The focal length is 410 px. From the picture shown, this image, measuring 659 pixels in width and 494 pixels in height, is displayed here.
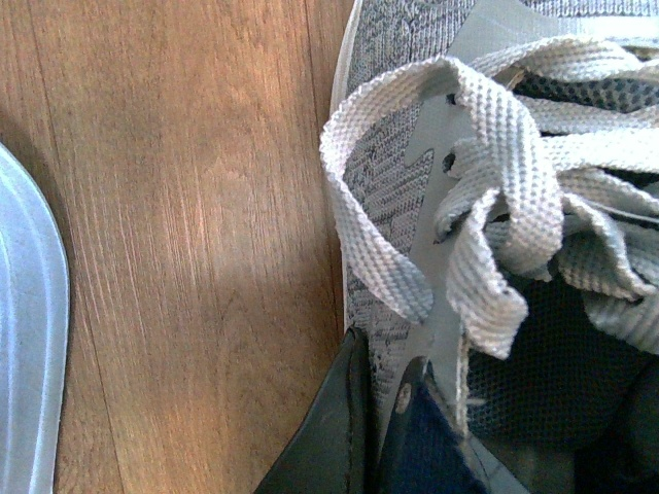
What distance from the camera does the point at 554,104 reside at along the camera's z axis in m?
0.079

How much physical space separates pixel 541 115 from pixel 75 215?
163 millimetres

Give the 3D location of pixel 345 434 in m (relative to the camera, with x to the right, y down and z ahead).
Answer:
(0.003, 0.028, 0.064)

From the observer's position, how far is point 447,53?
0.091 metres

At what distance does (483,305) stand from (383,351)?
0.089ft

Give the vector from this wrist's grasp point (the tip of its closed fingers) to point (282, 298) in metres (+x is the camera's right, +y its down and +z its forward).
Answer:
(-0.027, -0.004, 0.059)

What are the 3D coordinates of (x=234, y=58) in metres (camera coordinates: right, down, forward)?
(-0.035, -0.072, 0.151)

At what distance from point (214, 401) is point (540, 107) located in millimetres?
154

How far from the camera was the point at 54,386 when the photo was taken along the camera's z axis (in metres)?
0.167

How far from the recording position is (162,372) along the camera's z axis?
0.550 ft

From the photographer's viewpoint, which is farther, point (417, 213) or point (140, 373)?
point (140, 373)

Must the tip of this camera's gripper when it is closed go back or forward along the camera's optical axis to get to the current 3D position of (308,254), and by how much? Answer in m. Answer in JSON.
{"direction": "forward", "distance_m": 0.056}

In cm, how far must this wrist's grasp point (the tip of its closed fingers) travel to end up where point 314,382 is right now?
7.1

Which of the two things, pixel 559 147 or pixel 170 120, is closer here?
pixel 559 147

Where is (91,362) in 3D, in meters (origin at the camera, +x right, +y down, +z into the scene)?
(-0.099, 0.046, 0.170)

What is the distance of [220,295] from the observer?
0.162 metres

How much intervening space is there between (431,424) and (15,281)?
0.155 m

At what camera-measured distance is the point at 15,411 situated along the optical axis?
6.18 inches

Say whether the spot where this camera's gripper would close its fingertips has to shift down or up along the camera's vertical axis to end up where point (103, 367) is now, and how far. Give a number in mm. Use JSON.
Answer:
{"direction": "down", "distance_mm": 27}

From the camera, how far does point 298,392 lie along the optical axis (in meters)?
0.165

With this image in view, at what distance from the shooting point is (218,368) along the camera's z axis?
0.166 metres

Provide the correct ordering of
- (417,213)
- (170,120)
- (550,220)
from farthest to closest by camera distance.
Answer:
(170,120) → (417,213) → (550,220)

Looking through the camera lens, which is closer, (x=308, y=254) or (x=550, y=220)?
(x=550, y=220)

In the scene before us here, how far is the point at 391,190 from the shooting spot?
94 millimetres

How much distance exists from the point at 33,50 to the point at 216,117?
0.241 feet

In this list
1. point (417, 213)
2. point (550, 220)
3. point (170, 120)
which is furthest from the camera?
point (170, 120)
